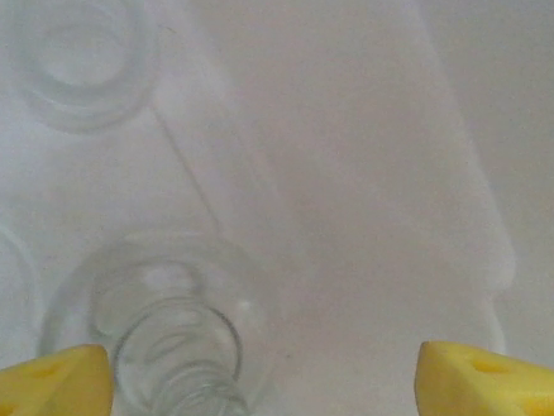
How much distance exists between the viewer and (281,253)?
0.743ft

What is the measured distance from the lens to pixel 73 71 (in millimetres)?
185

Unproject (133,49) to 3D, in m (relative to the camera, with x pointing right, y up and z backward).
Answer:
(-0.057, 0.063, -0.192)

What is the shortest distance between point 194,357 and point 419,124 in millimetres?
152

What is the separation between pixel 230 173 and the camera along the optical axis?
0.702 feet

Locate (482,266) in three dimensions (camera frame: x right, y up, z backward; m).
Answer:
(0.109, -0.031, -0.269)

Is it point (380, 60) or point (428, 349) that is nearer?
point (428, 349)

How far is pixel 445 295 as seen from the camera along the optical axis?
26.2 cm

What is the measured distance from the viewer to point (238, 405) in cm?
22.7

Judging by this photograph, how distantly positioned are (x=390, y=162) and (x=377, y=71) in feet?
0.144

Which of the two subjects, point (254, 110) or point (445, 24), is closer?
point (254, 110)

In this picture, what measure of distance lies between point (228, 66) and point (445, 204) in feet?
0.428

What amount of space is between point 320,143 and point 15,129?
0.127m

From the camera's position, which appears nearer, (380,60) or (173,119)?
(173,119)

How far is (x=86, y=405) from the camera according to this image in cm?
8.1

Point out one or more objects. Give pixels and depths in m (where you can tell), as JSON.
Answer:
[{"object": "tiny beaker", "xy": [82, 53]}, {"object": "small round flask", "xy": [177, 369], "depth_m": 0.215}]

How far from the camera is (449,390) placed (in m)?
0.081

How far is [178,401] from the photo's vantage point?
216mm
